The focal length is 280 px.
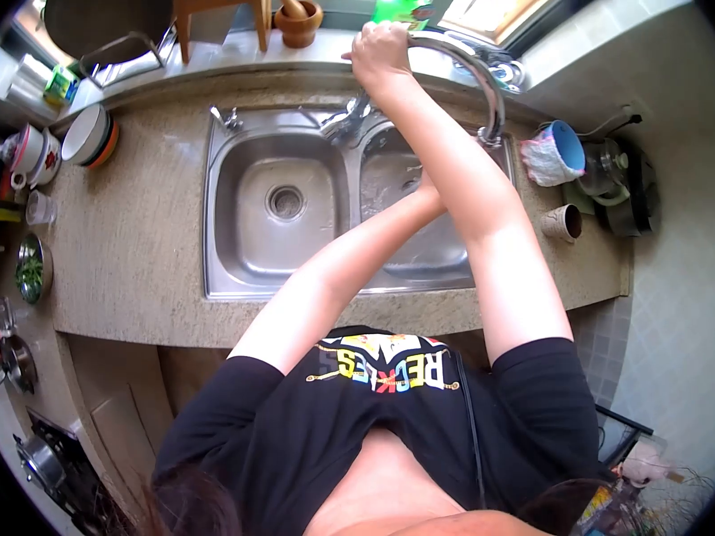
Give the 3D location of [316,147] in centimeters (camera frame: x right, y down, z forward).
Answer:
(-13.9, -40.6, 86.0)

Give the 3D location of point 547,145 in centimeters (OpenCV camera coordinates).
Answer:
(47.1, -30.2, 51.4)

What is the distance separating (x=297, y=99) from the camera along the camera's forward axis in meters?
0.535

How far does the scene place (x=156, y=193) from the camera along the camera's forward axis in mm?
479

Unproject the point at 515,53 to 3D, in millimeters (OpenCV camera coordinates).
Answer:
(423, -571, 473)

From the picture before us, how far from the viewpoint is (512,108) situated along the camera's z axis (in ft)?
1.851

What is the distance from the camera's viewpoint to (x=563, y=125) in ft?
1.628

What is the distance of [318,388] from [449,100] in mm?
674

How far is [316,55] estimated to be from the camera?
1.524 feet

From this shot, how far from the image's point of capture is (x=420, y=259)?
0.819m

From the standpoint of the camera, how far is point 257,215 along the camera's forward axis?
692 mm

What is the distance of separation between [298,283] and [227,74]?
0.526 meters

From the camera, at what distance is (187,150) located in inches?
19.38

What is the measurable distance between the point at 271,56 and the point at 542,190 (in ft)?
2.583

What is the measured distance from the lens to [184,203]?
0.495 meters
